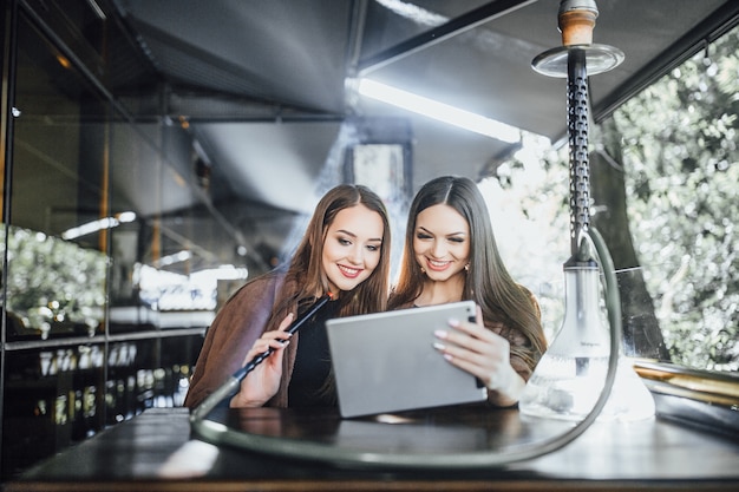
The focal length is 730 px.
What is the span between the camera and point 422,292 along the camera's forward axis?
5.86 ft

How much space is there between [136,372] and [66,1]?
6.82 feet

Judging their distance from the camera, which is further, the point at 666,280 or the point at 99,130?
the point at 99,130

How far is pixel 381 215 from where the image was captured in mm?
1831

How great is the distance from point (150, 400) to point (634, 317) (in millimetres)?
3331

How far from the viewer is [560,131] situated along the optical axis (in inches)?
90.7

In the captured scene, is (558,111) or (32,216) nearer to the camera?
(558,111)

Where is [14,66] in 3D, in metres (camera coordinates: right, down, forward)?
(-1.30, -0.66, 2.70)

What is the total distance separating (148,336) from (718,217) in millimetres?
3175

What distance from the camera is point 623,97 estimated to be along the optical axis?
7.79 feet

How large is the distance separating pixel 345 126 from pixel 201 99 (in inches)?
52.0

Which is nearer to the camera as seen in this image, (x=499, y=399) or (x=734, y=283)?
(x=499, y=399)

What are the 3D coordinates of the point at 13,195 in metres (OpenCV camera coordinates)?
(-1.29, -0.18, 2.66)

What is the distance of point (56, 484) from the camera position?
2.77ft

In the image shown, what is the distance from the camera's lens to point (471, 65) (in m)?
2.60

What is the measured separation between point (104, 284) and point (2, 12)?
1579 mm

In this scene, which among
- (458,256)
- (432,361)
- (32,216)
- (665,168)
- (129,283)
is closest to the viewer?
(432,361)

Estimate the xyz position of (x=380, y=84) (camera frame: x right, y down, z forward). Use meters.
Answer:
(0.04, -0.61, 2.77)

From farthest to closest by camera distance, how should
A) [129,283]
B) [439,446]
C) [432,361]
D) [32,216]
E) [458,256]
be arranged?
1. [129,283]
2. [32,216]
3. [458,256]
4. [432,361]
5. [439,446]

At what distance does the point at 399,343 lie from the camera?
1.23m

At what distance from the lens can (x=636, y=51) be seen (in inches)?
88.7

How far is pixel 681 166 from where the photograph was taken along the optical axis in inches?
136

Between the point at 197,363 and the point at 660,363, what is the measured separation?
1.13m
